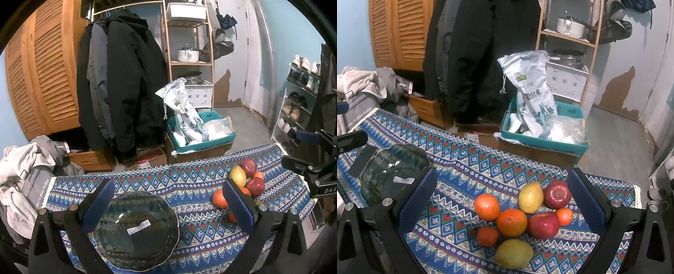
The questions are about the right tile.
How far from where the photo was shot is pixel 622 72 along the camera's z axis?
1152mm

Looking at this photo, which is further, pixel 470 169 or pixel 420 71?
pixel 420 71

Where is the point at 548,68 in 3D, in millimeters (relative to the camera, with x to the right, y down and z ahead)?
(207, -322, 684)

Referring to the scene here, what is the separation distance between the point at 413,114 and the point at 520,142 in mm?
851

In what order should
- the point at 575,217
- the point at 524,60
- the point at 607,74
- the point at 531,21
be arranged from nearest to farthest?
the point at 575,217, the point at 524,60, the point at 531,21, the point at 607,74

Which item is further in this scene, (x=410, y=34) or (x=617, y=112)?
(x=617, y=112)

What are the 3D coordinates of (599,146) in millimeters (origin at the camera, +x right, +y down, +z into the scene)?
(738, 83, 1078)

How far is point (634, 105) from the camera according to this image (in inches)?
51.07

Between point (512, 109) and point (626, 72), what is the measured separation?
53.13 inches

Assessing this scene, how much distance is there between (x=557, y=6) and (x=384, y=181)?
3.965 ft

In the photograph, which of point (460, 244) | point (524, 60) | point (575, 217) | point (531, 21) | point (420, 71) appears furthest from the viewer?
point (420, 71)

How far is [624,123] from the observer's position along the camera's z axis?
1.331m

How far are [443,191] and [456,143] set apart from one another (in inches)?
7.09

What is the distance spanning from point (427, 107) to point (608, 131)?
4.912 feet

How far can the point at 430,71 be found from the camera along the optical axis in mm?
659

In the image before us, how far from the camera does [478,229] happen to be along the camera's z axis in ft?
1.040

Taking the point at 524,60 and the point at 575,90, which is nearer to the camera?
the point at 524,60

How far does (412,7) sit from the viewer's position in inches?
20.13

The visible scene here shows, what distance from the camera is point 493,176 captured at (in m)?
0.424

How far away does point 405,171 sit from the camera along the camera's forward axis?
40.4 centimetres

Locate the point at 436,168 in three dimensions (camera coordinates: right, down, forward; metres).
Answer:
(-0.200, 0.095, 0.423)

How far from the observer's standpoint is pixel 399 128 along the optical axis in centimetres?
51.4

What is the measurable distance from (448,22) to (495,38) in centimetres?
21.7
